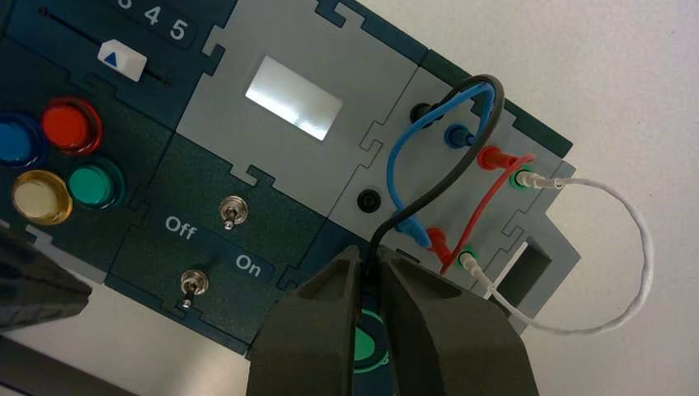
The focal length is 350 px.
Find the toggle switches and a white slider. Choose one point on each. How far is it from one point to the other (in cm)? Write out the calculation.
Toggle switches: pixel (232, 210), depth ≈ 20.3 cm
White slider: pixel (123, 60), depth ≈ 17.5 cm
Gap in the image plane ≈ 9.0 cm
Depth gap = 20.3 - 17.5 = 2.8 cm
Total distance = √(gap in the image plane² + depth gap²) = √(9.0² + 2.8²) = 9.4 cm
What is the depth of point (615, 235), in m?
0.302
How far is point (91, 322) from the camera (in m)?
0.322
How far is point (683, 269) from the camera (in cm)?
30.9
